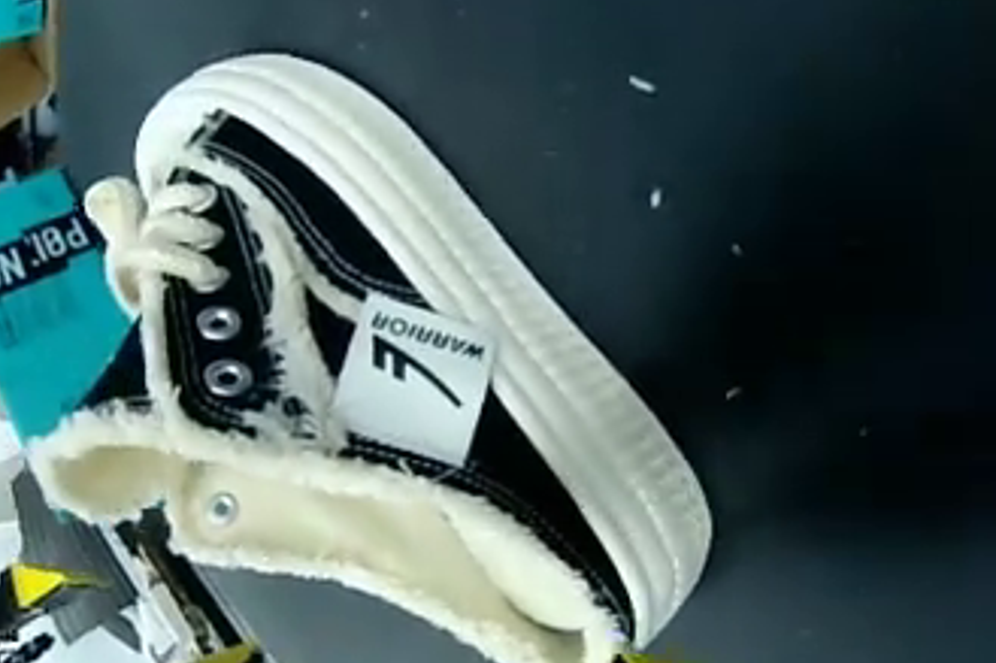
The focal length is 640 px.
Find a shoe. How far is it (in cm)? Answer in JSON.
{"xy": [389, 398], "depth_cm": 15.0}
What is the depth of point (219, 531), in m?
0.197
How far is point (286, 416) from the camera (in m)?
0.140
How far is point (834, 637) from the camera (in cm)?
14.5
